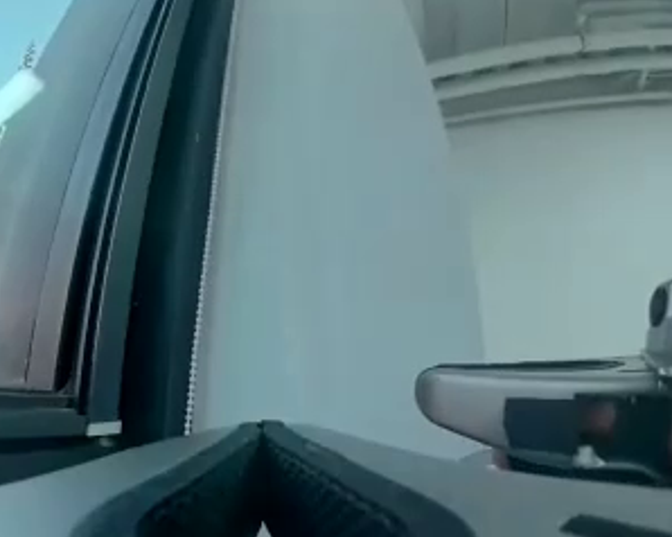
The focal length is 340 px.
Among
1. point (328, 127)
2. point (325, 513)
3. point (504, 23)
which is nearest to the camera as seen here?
point (325, 513)

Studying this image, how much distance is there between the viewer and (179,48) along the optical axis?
0.335m

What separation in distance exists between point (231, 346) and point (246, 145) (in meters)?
0.203

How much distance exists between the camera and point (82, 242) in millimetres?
238

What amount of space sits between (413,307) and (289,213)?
0.428 ft

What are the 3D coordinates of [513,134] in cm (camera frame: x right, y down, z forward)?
(101.7, -73.5, 182.7)

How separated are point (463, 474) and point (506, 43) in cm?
232.9

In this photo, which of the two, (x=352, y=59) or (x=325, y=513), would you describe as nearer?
(x=325, y=513)

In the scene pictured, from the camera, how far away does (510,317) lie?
1577mm

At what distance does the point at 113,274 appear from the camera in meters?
0.235

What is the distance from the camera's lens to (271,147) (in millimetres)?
319

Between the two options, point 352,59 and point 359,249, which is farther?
point 352,59

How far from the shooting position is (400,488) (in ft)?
0.231

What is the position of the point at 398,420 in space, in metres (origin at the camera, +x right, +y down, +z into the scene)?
(0.044, 0.101, 0.223)

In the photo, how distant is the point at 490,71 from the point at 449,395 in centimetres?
190.1

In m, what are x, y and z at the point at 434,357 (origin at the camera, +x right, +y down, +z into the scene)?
(0.066, 0.059, 0.228)

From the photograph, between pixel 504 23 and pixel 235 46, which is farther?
pixel 504 23

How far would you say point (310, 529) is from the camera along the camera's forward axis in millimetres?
83

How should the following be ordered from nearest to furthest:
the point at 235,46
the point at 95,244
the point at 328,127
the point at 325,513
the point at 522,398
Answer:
the point at 325,513 < the point at 522,398 < the point at 95,244 < the point at 328,127 < the point at 235,46

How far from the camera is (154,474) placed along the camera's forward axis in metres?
0.064

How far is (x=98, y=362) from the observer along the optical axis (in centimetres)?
21.1

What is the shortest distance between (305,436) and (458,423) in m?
0.080

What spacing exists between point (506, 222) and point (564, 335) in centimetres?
60.2
